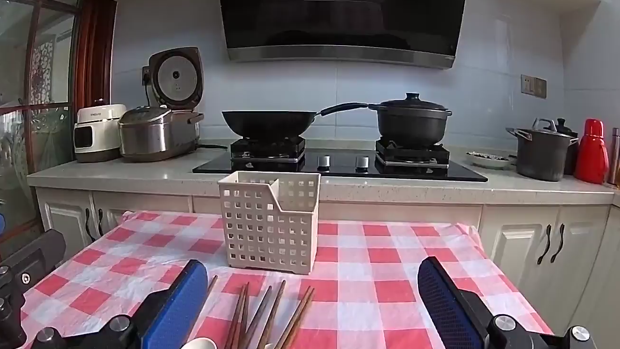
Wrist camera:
Input: To put the rice cooker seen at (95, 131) at the image centre by turning the camera, should the camera turn right or left?
Output: Left
Input: If you cut the picture in two and binned the half without the rice cooker, which half, left or right, did you bin?
Output: Right
